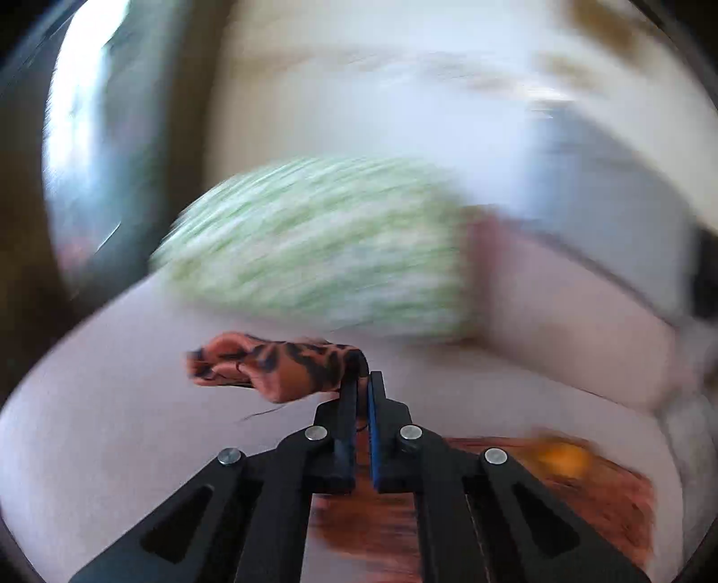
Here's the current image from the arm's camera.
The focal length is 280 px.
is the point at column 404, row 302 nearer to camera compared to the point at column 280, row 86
yep
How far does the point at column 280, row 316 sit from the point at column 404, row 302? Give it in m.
0.146
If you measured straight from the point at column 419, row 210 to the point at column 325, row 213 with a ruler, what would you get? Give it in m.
0.108
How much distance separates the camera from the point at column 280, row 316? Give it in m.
0.321
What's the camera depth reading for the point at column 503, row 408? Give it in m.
0.282
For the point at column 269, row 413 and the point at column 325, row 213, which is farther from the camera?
point at column 325, row 213
